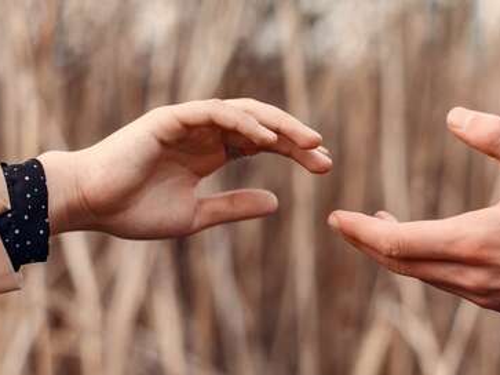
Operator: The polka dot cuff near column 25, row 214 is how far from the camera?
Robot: The camera is 1.000 metres from the polka dot cuff near column 25, row 214.
